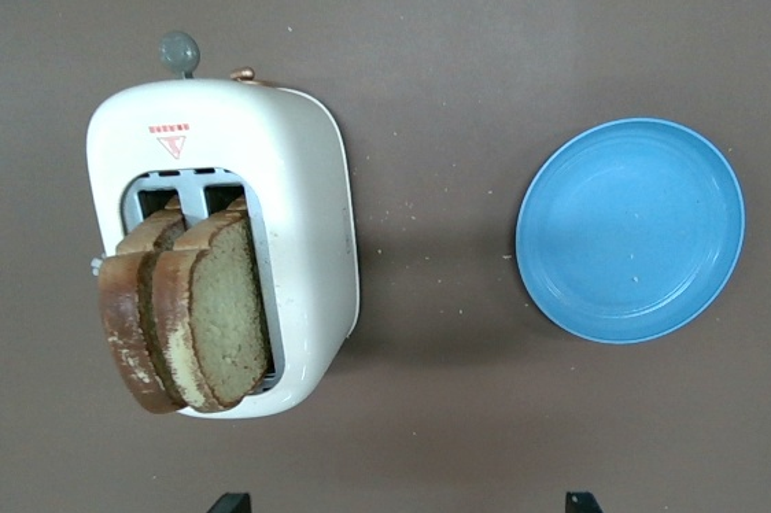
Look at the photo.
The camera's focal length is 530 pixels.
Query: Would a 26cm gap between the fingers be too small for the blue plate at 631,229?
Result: nope
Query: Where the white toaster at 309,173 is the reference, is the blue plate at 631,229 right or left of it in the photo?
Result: right
